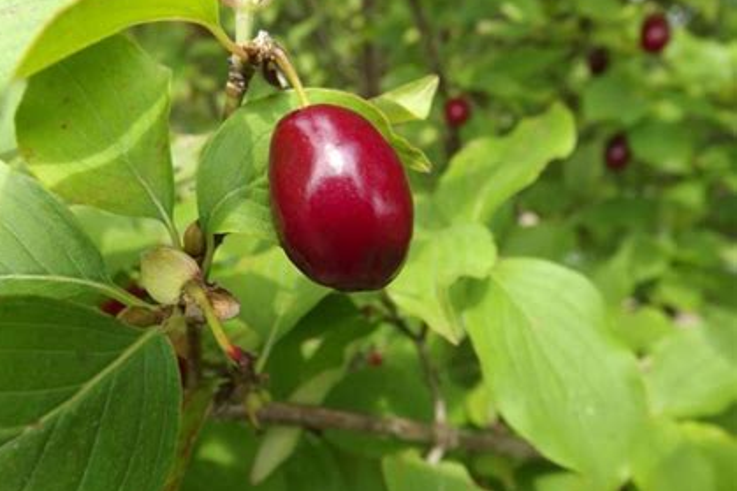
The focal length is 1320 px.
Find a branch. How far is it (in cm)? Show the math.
Position in the image: (382, 426)
Opposite edges: (217, 409), (537, 454)
Apparent size = √((537 − 217)² + (454 − 409)²) = 323 px
Real size ≈ 4.4 cm
Distance from the camera = focal length × real size / apparent size = 1320 × 4.4 / 323 = 18.0 cm
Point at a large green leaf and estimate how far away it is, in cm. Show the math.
Position in the image: (558, 368)
Opposite edges: (498, 264), (621, 481)
Apparent size = √((621 − 498)² + (481 − 264)²) = 249 px
Real size ≈ 3.4 cm
Distance from the camera = focal length × real size / apparent size = 1320 × 3.4 / 249 = 18.0 cm
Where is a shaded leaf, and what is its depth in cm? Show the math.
Position in the image: (102, 131)
Opposite edges: (71, 57), (139, 215)
Apparent size = √((139 − 71)² + (215 − 57)²) = 172 px
Real size ≈ 1.8 cm
Distance from the camera = focal length × real size / apparent size = 1320 × 1.8 / 172 = 13.8 cm
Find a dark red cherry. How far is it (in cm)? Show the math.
Position in the image: (338, 197)
Opposite edges: (306, 108), (370, 289)
Apparent size = √((370 − 306)² + (289 − 108)²) = 192 px
Real size ≈ 1.8 cm
Distance from the camera = focal length × real size / apparent size = 1320 × 1.8 / 192 = 12.4 cm
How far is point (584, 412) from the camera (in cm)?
17.5
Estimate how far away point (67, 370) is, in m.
0.131
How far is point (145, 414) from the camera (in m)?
0.135
